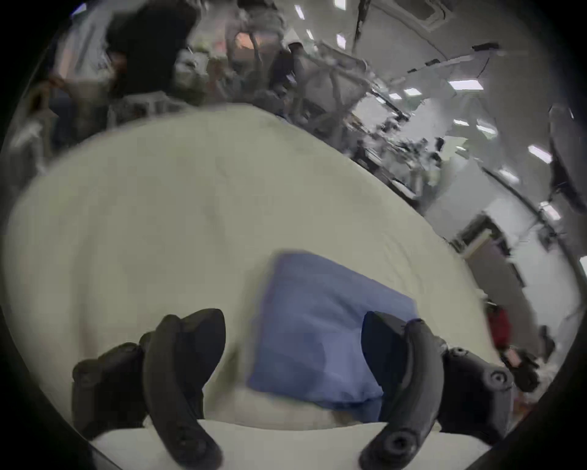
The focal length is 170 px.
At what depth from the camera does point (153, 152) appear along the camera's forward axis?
0.230 metres

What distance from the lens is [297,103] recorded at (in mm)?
955

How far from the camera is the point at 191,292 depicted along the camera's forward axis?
140 mm

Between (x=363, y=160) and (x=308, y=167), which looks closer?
(x=308, y=167)

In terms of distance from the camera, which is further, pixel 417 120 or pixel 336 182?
pixel 417 120

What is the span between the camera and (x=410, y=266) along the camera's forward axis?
372mm

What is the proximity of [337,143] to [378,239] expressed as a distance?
1.137 metres

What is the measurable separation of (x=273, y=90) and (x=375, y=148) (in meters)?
2.976

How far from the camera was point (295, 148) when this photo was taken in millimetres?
544

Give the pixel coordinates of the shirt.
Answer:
[318, 324]

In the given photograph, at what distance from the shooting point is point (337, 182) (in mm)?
501

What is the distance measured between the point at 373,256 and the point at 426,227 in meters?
0.758

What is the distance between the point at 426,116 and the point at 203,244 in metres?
6.546

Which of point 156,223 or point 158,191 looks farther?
point 158,191

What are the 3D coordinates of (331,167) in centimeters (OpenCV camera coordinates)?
(13.1, -23.7, 57.2)

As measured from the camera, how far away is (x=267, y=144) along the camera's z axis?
0.462 meters

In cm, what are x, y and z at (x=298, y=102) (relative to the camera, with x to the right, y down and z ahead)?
(3.1, -88.7, 94.4)

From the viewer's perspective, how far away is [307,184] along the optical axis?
0.390m
